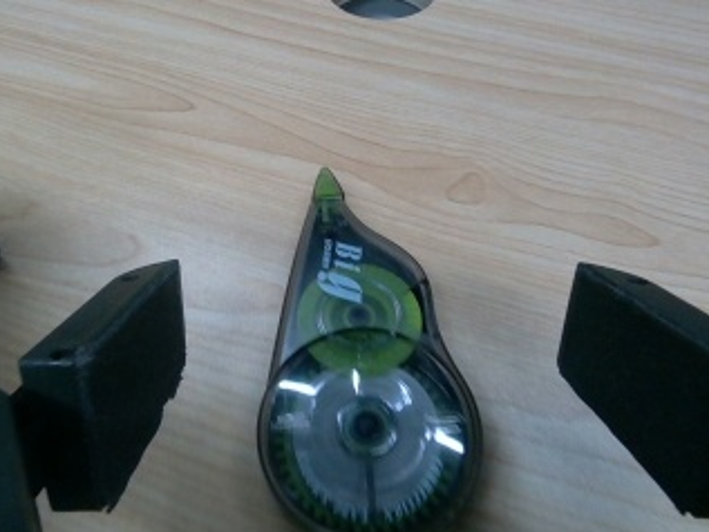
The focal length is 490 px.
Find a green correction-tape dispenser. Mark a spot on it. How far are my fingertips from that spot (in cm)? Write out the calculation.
Where the fingertips would meet: pixel (362, 296), depth ≈ 11.2 cm
Green correction-tape dispenser: pixel (367, 419), depth ≈ 10.6 cm
Forward = object depth - fingertip depth = 10.6 - 11.2 = -0.6 cm
Right of the fingertips ≈ 0.1 cm
Down from the fingertips ≈ 2.7 cm
Total distance = sqrt(forward^2 + right^2 + down^2) = sqrt((-0.6)^2 + 0.1^2 + 2.7^2) = 2.8 cm
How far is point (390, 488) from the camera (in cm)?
10.0
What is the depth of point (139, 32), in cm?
20.9
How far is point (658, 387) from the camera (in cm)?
7.3
